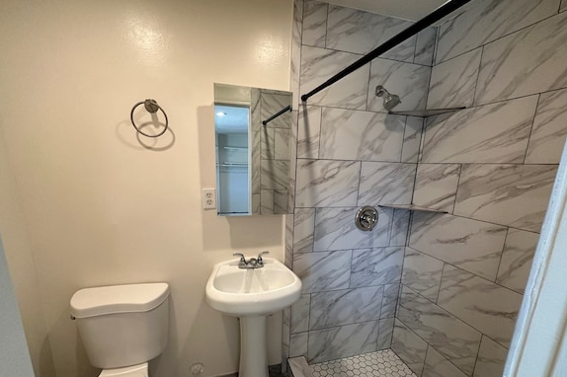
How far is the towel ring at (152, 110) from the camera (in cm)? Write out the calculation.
Endpoints: (149, 98), (149, 138)
Physical size: about 20.1 cm
Size in the image = 138 - 98 = 40 px
Focal length: about 250 px
Depth = focal length * physical size / size in the image = 250 * 20.1 / 40 = 125.6 cm
